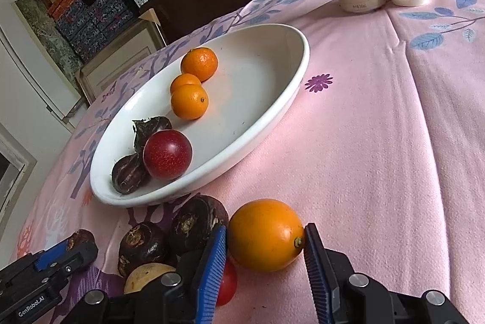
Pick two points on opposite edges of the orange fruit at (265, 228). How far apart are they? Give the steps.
Physical size ≈ 3.4 cm
Edges: (265, 199), (265, 271)
Apparent size = 271 - 199 = 72 px
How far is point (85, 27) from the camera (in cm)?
108.7
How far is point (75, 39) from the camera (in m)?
1.129
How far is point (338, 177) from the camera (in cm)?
15.1
